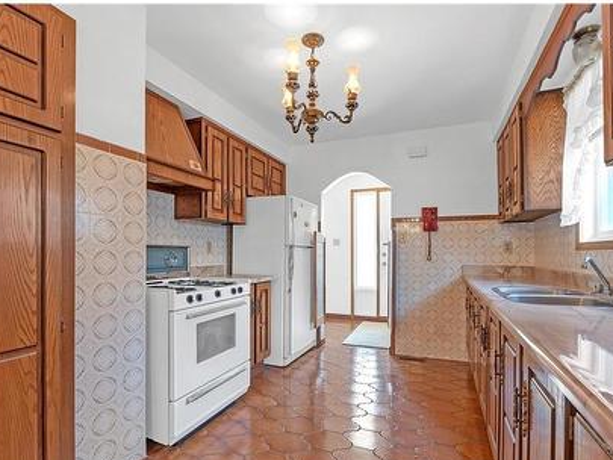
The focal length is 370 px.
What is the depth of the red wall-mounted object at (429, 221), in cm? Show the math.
Opposite edges: (429, 206), (429, 232)
Physical span ≈ 27.0 cm
Span in the image = 232 − 206 = 26 px
Distance from the camera = focal length × physical span / span in the image = 370 × 27.0 / 26 = 384.2 cm
